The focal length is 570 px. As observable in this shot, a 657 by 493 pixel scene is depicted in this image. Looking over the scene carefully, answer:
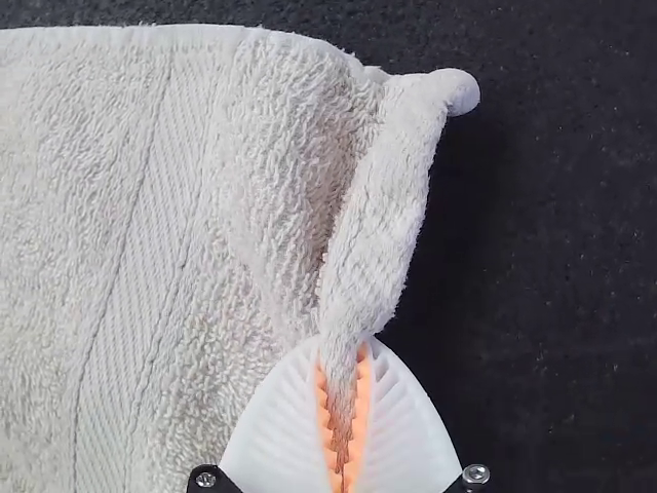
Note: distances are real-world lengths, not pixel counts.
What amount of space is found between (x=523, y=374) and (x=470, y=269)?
27mm

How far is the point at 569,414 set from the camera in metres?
0.114

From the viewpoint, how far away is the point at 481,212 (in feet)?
0.408

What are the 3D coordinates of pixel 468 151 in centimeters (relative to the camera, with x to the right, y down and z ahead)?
(3.1, -2.5, 12.7)

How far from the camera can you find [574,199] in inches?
4.75

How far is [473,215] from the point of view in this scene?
12.5 centimetres

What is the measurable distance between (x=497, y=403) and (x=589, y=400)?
0.023 metres

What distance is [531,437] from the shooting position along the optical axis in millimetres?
115

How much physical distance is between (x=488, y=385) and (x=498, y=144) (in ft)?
0.182

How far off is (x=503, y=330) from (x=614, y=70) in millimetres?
74

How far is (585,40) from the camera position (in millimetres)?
126

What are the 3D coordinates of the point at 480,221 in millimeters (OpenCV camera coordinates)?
(33, -8, 124)

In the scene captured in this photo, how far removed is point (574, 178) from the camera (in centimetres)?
12.1

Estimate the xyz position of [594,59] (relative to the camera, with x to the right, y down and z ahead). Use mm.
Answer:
(68, -52, 124)

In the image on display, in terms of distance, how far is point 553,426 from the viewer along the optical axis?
114mm

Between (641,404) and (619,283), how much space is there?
0.030 meters

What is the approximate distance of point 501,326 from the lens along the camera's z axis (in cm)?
12.0
